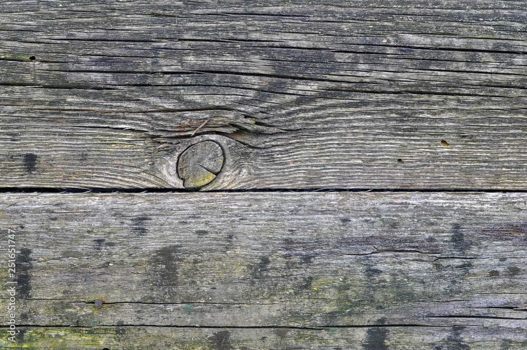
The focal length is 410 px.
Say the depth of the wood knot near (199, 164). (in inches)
Approx. 14.2 inches.
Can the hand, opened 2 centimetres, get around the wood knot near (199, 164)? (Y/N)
N.
